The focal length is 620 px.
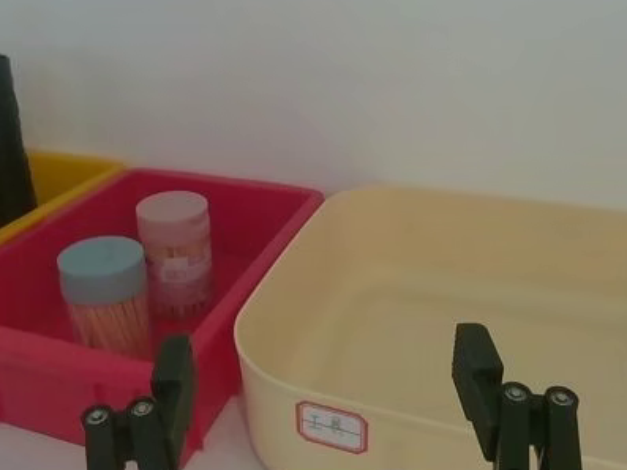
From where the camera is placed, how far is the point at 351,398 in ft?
1.247

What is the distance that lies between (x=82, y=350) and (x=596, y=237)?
34.0 cm

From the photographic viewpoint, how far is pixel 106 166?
53.6cm

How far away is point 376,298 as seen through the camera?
0.466 meters

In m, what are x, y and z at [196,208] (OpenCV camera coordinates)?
(-0.080, -0.018, 0.422)

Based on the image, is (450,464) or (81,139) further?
(81,139)

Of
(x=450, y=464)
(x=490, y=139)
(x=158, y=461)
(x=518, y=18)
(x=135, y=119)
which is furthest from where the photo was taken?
(x=135, y=119)

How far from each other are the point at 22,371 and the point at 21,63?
330 millimetres

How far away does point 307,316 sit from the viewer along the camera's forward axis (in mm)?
421

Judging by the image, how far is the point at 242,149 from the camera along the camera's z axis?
503 mm

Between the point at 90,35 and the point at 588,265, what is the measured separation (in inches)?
16.78

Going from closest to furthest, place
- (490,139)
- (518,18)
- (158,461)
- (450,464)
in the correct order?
(158,461), (450,464), (518,18), (490,139)

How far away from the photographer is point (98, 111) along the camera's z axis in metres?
0.532

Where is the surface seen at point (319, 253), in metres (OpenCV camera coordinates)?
(0.004, 0.012, 0.434)

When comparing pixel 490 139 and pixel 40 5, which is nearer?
pixel 490 139

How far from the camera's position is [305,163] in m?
0.491

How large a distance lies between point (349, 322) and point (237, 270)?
0.338 ft

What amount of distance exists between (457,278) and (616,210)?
12.0cm

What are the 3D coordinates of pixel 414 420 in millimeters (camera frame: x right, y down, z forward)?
(40, 74, 251)

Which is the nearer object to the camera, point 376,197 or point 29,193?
point 376,197

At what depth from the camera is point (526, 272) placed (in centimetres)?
45.8

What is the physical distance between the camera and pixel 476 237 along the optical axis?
46.1 cm

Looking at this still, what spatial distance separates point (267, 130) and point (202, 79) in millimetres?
66
